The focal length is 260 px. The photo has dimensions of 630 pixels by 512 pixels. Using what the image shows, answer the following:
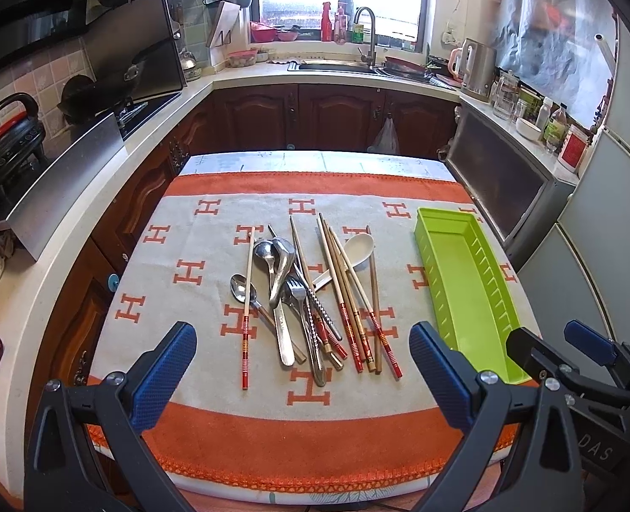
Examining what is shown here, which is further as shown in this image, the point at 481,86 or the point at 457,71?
the point at 457,71

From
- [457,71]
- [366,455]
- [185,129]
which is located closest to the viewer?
[366,455]

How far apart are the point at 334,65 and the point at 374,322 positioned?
1.31 meters

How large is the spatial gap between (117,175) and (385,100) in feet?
3.29

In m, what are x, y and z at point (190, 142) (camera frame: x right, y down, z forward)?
(-0.414, -0.376, 0.733)

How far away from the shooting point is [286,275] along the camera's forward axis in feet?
1.09

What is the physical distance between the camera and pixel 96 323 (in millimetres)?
339

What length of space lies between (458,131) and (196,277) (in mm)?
1186

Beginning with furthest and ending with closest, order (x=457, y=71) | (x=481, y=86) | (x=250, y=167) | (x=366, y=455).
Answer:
(x=457, y=71), (x=481, y=86), (x=250, y=167), (x=366, y=455)

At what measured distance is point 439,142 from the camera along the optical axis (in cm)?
106.6

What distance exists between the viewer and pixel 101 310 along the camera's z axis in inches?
14.04

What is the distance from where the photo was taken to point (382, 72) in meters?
1.00

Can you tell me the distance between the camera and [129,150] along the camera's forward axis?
16.55 inches

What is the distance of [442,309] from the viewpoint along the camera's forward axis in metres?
0.30

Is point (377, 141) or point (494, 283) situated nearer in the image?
point (494, 283)

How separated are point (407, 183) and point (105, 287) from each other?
653 millimetres

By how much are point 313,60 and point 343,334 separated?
1435 mm

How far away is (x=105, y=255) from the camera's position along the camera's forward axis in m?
0.38

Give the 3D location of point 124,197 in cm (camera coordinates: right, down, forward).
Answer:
(-39.6, -11.8, 42.3)

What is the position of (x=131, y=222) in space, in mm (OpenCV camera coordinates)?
(-403, -69, 462)

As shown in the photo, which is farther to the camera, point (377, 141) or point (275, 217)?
point (377, 141)

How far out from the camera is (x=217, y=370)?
265mm

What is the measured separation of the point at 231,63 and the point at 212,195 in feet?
3.34
